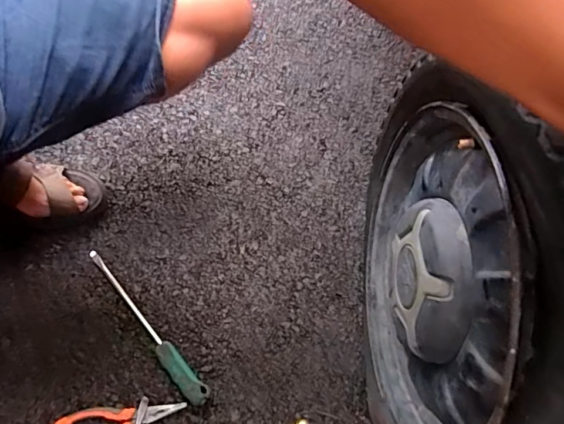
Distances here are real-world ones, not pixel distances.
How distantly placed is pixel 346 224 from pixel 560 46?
548 mm

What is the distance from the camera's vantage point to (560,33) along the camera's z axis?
0.16 m

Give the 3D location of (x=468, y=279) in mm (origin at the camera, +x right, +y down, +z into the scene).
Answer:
(148, 53, 347)

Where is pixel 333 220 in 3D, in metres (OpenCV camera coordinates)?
(0.084, 0.014, 0.705)

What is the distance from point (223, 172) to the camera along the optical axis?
729 millimetres

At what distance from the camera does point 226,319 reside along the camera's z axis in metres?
0.62

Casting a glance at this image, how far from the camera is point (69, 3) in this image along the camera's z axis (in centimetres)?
43.9

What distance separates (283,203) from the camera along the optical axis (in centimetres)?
71.3

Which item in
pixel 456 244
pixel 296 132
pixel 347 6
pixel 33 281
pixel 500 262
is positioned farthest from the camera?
pixel 347 6

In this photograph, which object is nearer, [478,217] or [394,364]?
[478,217]

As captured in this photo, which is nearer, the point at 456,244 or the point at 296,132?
the point at 456,244

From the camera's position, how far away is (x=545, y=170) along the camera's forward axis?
0.25m

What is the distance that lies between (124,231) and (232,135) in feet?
0.82

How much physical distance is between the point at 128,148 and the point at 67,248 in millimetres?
196

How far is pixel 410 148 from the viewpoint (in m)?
0.49

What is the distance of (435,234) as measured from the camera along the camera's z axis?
0.38 meters

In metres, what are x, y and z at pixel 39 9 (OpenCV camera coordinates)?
(-0.248, -0.206, 0.428)

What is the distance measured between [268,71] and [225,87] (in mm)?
93

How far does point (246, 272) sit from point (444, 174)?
34.5 cm

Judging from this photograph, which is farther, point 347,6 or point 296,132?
point 347,6

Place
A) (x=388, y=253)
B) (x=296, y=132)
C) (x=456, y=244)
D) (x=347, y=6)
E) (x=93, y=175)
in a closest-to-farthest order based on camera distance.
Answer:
(x=456, y=244) → (x=388, y=253) → (x=93, y=175) → (x=296, y=132) → (x=347, y=6)

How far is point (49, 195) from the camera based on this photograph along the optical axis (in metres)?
0.63
